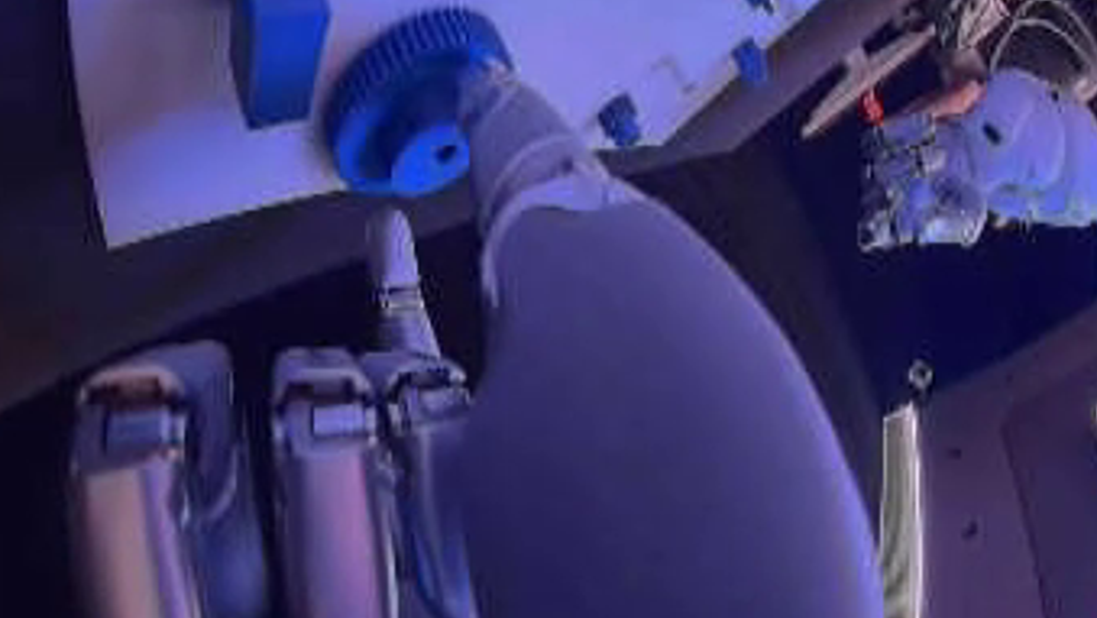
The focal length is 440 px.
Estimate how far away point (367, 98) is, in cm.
10.3
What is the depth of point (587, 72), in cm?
17.9
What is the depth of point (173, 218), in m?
0.105
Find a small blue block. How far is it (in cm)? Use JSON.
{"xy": [276, 14], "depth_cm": 5.3}
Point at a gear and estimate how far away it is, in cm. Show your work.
Location: (415, 95)
Endpoints: (371, 194), (449, 6)
Apparent size = sqrt((449 - 371)^2 + (194 - 6)^2) = 204 px
Real size: about 5.2 cm
Depth = focal length * real size / apparent size = 440 * 5.2 / 204 = 11.2 cm
